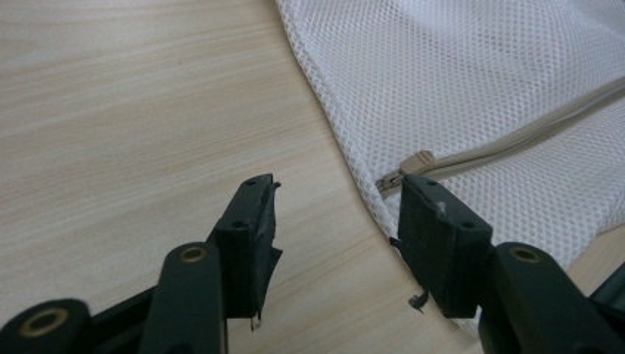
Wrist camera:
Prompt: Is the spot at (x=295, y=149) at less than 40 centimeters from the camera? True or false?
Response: True

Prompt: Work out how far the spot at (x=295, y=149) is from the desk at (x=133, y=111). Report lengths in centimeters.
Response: Roughly 8.4 centimeters.

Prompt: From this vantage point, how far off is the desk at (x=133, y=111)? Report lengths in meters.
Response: The depth is 0.158 meters.

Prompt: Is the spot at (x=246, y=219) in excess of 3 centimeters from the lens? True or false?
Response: True

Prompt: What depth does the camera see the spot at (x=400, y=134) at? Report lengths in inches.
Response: The depth is 7.5 inches.

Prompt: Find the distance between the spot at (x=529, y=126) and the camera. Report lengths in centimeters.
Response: Maybe 20.9 centimeters.

